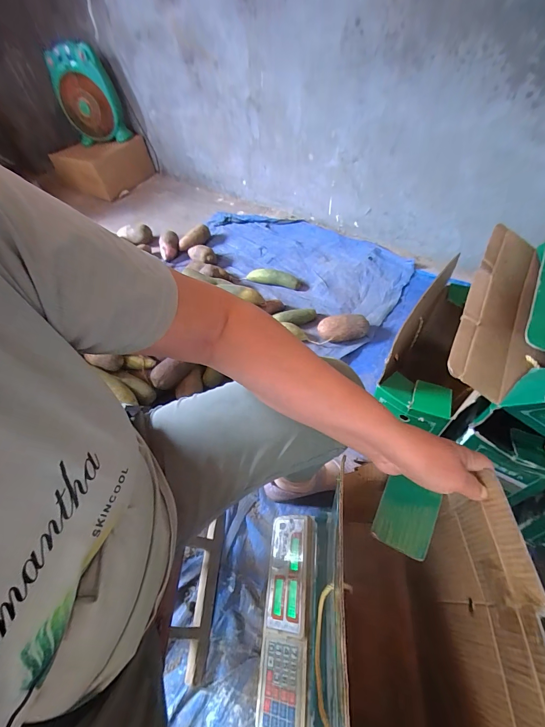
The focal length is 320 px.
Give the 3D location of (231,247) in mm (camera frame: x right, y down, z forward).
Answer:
(-160, -453, 1241)

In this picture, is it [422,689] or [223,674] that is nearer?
[422,689]

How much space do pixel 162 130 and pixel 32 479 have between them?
1.482 meters

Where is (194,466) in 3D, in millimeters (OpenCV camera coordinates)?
(-96, 127, 390)

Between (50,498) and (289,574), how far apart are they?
53.3cm

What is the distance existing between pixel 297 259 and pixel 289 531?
933 millimetres

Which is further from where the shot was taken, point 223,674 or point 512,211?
point 512,211

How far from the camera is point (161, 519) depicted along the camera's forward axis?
0.362m

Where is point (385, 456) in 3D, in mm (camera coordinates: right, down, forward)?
(103, 84, 288)

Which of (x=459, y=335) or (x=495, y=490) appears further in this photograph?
(x=459, y=335)

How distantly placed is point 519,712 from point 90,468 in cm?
39.6

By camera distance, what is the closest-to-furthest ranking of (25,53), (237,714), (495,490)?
(495,490) → (237,714) → (25,53)

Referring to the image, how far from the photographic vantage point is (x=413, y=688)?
449 millimetres

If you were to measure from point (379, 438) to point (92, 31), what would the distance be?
1.540 meters

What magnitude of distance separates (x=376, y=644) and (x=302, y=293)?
910 millimetres

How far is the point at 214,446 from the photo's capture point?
0.383m

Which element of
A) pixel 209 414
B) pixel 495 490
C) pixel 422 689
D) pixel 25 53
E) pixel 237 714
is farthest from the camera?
pixel 25 53

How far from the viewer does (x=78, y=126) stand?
49.68 inches

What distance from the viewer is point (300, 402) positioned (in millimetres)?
307

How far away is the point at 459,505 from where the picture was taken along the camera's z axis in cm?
35.0

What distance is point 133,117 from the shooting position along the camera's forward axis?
4.090 feet

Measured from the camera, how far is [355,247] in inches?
47.45

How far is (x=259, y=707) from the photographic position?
52.1 centimetres
